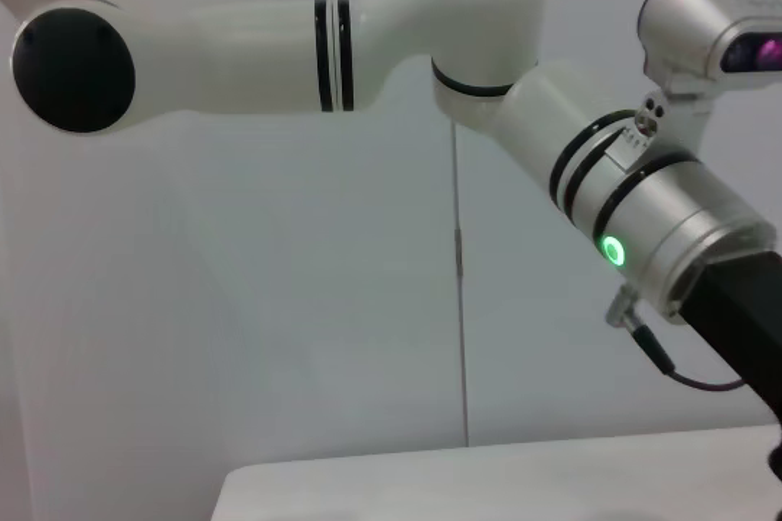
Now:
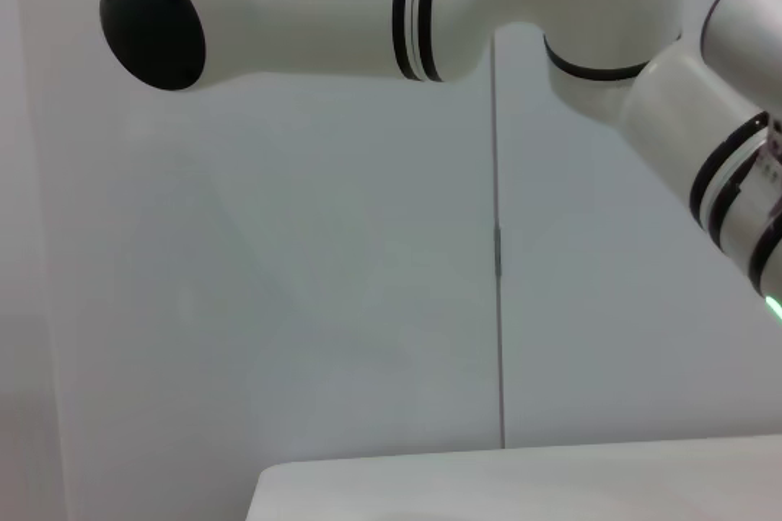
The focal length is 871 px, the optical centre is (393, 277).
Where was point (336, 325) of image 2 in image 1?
[300, 328]
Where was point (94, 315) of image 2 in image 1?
[58, 320]
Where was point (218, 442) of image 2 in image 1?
[183, 444]
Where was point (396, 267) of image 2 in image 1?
[358, 271]
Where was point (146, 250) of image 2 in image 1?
[109, 255]
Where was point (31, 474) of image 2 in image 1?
[3, 474]
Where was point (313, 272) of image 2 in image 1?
[277, 276]
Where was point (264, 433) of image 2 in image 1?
[229, 435]
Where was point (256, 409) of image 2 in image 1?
[220, 411]
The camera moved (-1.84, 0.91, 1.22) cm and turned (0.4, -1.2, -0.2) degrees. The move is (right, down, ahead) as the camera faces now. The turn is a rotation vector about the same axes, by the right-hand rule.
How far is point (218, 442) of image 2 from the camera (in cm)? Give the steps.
Same point in image 1: (183, 444)
Lens distortion: small
Corrected for the turn = (183, 444) rotated by (-0.4, 1.2, 0.2) degrees = (201, 449)
Parallax in x = 201 - 218 = -17 px
Pixels from centre = 201 - 393 = -192 px
Depth = (focal length * move right - pixels from centre * move ahead) / parallax = (871 * (-1.84) - (-192) * 1.22) / (-17) = (-1602.64 - (-234.24)) / (-17) = -1368.4 / (-17) = 80.5 cm
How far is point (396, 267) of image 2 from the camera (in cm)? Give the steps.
Same point in image 1: (358, 271)
Lens distortion: small
Corrected for the turn = (358, 271) rotated by (-0.4, 1.2, 0.2) degrees = (376, 277)
Parallax in x = 376 - 396 = -20 px
Pixels from centre = 376 - 393 = -17 px
Depth = (focal length * move right - pixels from centre * move ahead) / parallax = (871 * (-1.84) - (-17) * 1.22) / (-20) = (-1602.64 - (-20.74)) / (-20) = -1581.9 / (-20) = 79.1 cm
